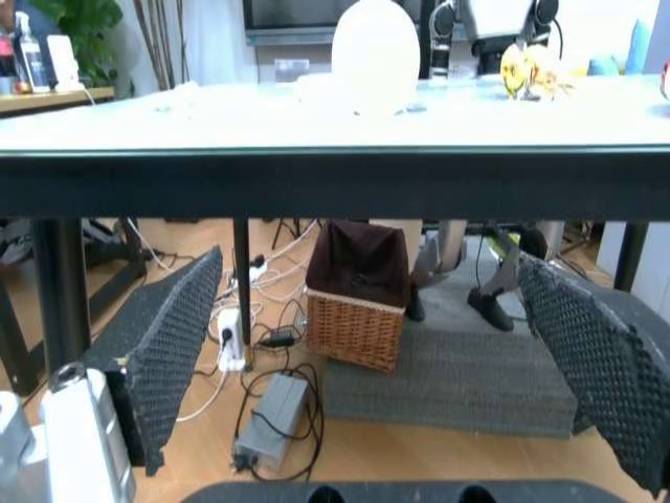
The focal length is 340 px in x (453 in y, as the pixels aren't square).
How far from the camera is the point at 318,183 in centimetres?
25.8

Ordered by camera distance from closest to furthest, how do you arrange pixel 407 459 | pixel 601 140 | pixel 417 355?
pixel 601 140 → pixel 407 459 → pixel 417 355

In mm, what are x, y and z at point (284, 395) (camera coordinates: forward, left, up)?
(1107, 164, -350)

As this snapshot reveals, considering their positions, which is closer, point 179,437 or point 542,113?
point 542,113

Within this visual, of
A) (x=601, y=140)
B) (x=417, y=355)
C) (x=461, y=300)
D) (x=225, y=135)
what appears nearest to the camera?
(x=601, y=140)

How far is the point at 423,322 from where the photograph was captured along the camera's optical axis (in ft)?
4.242

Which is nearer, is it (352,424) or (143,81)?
(352,424)

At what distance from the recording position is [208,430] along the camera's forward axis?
1070 millimetres

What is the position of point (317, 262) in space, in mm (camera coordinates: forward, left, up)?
(1118, 54, -24)

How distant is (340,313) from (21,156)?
850mm

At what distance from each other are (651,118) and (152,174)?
1.394 ft

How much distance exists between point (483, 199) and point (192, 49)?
2770mm

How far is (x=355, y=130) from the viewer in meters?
0.288

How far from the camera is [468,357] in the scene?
1.136 metres

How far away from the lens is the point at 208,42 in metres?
2.481

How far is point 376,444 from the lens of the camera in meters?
1.025

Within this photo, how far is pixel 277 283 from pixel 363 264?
555 millimetres

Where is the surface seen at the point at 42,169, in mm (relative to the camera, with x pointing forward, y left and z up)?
(272, 238, 51)

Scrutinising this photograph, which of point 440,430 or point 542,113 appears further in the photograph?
point 440,430

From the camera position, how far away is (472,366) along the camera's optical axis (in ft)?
3.610

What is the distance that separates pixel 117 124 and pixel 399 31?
30.4 cm

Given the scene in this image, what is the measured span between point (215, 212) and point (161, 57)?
2.461 metres

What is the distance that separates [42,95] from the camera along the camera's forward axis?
4.080 ft
